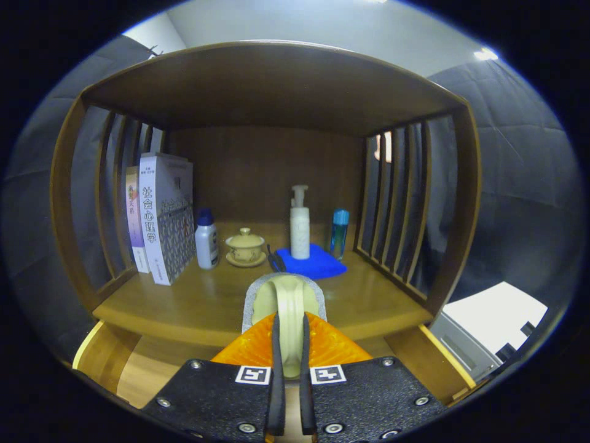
The segment joining the small blue bottle at <340, 232> and the countertop stand books at <161, 215> has a length of 355 millimeters.
Taking depth into account, the spot at pixel <118, 239> and the blue cloth at <315, 263> are 394 millimeters apart.
Taking depth into account, the lidded teacup at <245, 247> and the wooden countertop at <186, 301> are 162 millimeters apart.
Measured in 3D, the distance from the pump bottle at <299, 224> to the spot at pixel <139, 244> is 334 millimeters.
Between the spot at pixel <252, 184> and the spot at pixel <118, 239>, the one that lies farther from the camera is the spot at pixel <252, 184>.
